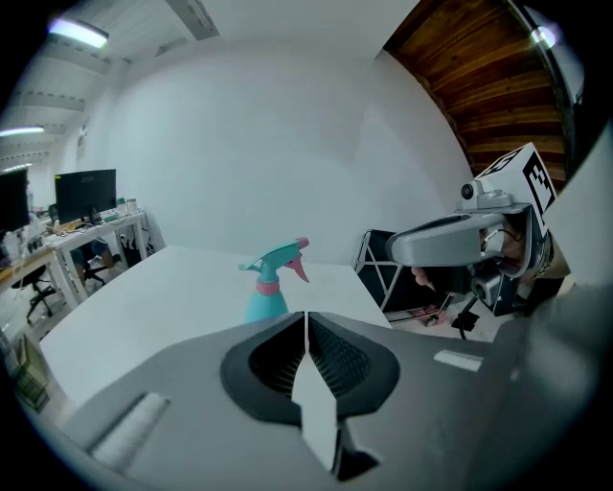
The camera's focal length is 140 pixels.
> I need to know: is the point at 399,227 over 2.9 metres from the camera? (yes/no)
No.
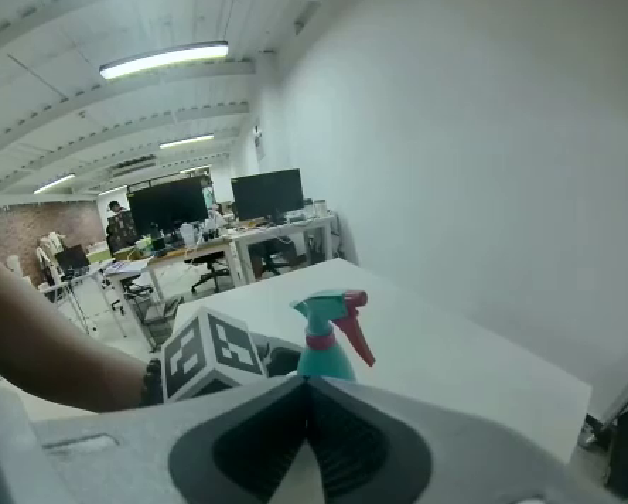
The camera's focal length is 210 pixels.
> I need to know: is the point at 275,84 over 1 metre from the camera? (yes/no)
Yes.
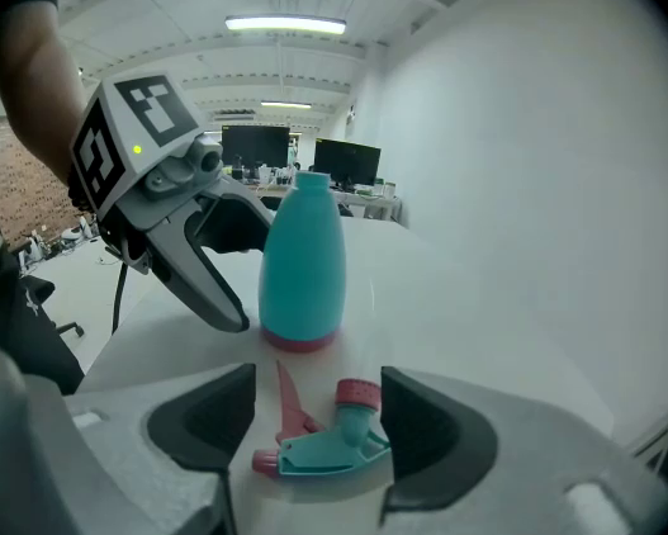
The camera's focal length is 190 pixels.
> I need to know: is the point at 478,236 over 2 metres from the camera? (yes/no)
No.
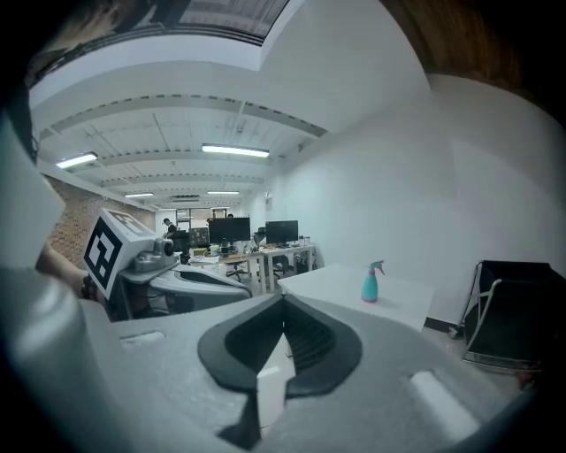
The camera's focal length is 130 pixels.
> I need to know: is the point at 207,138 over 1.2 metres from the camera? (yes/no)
Yes.
